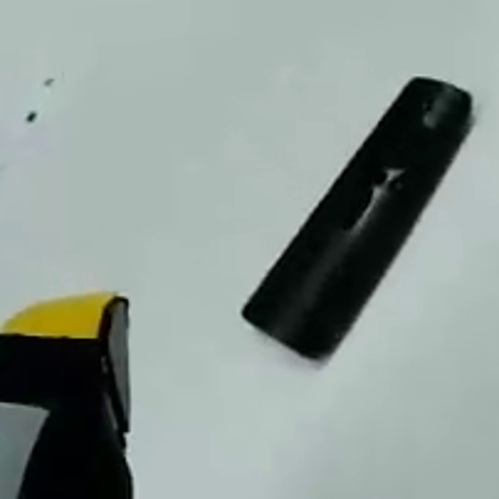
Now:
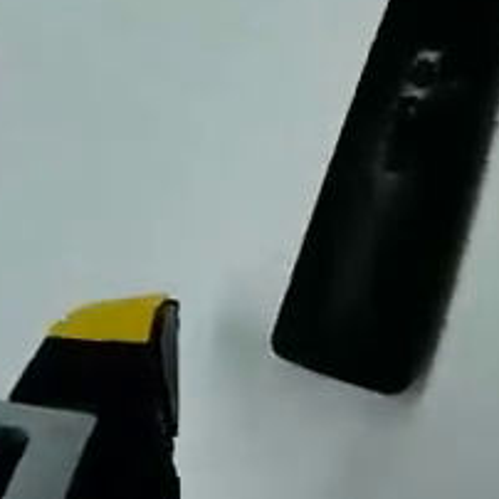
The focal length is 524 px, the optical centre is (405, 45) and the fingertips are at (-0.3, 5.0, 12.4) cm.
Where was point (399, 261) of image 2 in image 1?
[338, 284]
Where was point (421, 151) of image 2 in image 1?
[369, 225]
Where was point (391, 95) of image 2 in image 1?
[361, 189]
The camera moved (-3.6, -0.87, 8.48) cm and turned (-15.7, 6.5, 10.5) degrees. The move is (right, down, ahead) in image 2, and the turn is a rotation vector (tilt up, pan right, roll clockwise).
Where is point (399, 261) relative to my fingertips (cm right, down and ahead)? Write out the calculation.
Same point in image 1: (338, 284)
Lens distortion: too large to triangulate
Depth by eye: about 12.6 cm
Right of the camera: about -0.1 cm
Down from the camera: about 5.5 cm
From the fingertips = (right, down, depth) - fingertips = (-0.1, 5.5, 12.6) - (-0.3, 5.0, 12.4) = (0.2, 0.5, 0.2) cm
Between the fingers? yes
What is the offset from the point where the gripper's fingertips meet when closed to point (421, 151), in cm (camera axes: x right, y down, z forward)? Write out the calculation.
Same point in image 1: (369, 225)
Lens distortion: small
Corrected for the turn = (369, 225) rotated by (15.7, -6.5, -10.5) degrees = (332, 85)
Parallax in x = 332 - 421 = -89 px
Pixels from centre = 332 - 405 = -73 px
Depth = (focal length * move right - pixels from centre * move ahead) / parallax = (524 * (-3.6) - (-73) * 8.48) / (-89) = (-1886.4 - (-619.04)) / (-89) = -1267.36 / (-89) = 14.2 cm
Right of the camera = (x - centre x) * depth / focal length = (421 - 405) * 14.2 / 524 = 0.4 cm
Down from the camera = (y - centre y) * depth / focal length = (151 - 45) * 14.2 / 524 = 2.9 cm
From the fingertips = (right, down, depth) - fingertips = (0.4, 2.9, 14.2) - (-0.3, 5.0, 12.4) = (0.7, -2.1, 1.8) cm
Between the fingers? no
